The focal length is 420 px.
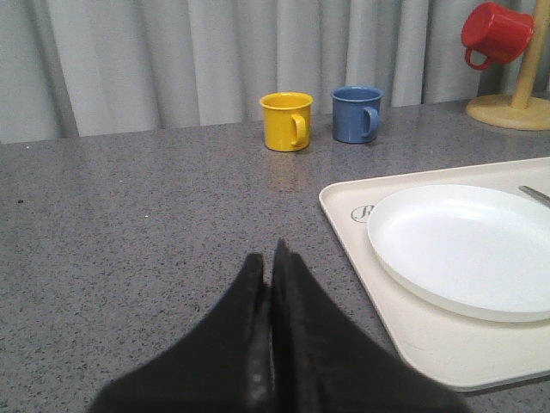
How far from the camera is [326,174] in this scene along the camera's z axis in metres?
0.546

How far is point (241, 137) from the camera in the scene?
681 millimetres

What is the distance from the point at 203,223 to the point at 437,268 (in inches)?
9.33

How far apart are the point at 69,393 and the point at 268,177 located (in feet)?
1.087

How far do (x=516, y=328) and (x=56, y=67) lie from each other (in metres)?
0.701

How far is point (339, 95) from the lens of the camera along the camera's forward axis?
647 millimetres

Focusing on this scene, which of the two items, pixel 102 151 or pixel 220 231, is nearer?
pixel 220 231

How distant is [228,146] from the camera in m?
0.646

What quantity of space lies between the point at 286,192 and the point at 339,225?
0.097 m

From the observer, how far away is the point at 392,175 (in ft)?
1.757

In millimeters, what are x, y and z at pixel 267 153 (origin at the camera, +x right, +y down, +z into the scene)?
(-12, -49, 615)

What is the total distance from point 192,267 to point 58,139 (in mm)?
455

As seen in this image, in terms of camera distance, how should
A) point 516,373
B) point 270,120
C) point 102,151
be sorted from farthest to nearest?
point 102,151 > point 270,120 > point 516,373

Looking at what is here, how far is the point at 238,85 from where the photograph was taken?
0.709m

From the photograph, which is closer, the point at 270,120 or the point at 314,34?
the point at 270,120

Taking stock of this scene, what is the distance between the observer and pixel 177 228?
447 mm

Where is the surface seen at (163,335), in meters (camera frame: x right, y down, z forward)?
(-0.084, 0.110, 0.317)

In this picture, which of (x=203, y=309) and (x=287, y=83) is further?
(x=287, y=83)

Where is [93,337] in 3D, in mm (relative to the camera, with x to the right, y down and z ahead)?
(-137, 113, 319)

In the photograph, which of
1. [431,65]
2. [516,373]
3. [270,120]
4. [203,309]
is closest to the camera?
[516,373]

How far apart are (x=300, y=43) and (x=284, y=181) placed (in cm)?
27.3

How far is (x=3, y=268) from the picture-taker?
402mm

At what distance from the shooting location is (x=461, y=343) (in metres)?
0.296
